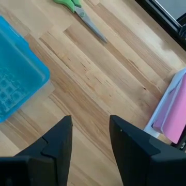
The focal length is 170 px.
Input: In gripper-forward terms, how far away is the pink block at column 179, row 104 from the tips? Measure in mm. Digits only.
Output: 189
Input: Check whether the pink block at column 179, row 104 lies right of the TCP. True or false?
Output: True
